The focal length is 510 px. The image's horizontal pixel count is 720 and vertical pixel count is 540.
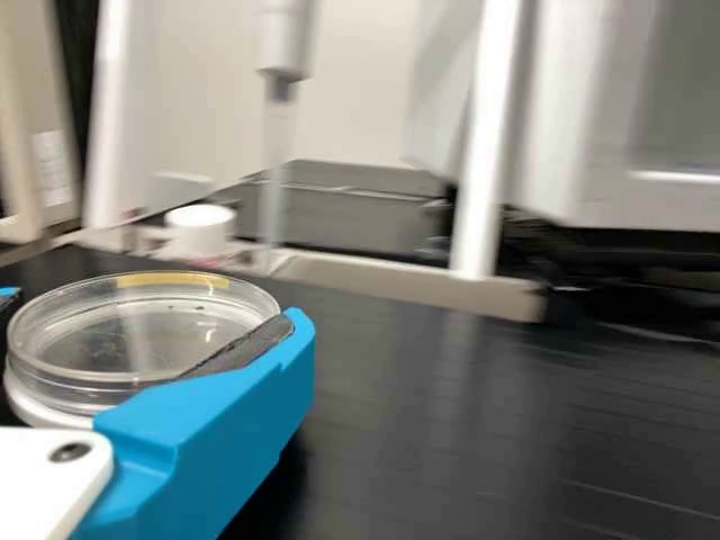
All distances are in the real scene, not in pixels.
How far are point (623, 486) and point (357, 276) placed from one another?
0.244 metres

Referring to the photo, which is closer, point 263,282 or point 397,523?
point 397,523

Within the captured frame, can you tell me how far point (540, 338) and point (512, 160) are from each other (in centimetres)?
12.7

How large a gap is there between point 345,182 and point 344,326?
0.456m

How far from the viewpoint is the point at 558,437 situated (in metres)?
0.188

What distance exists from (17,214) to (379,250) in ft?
0.826

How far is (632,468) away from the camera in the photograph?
0.571 feet

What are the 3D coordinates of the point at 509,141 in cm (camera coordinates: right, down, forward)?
(9.8, -8.4, 33.5)

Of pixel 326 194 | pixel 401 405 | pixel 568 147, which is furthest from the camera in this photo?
pixel 326 194

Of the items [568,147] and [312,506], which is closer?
[312,506]

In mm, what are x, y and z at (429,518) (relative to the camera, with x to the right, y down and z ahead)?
(20, 72, 148)

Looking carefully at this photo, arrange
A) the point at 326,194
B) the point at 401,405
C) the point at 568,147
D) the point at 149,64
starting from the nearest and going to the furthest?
the point at 401,405, the point at 568,147, the point at 149,64, the point at 326,194

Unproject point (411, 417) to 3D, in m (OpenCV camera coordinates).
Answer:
(0.020, 0.056, 0.192)

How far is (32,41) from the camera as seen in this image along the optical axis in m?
0.319

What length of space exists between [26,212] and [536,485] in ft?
1.139

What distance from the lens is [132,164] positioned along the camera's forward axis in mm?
387

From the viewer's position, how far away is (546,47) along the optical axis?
0.972ft

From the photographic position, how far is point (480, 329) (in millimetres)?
272

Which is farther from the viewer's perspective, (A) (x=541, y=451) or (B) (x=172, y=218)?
(B) (x=172, y=218)

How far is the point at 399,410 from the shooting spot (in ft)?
0.648

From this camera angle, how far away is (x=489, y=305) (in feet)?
1.147

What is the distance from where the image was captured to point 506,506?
154mm

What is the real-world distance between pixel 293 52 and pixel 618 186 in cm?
20.9
